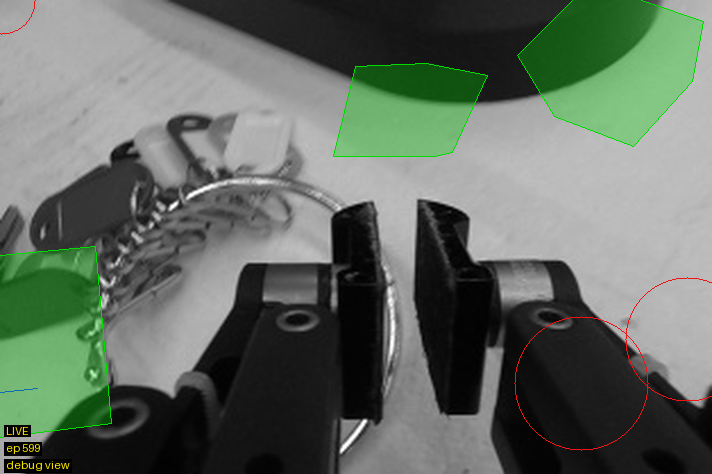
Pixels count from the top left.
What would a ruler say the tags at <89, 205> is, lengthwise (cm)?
4.4 cm.
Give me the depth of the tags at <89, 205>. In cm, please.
15.2 cm.
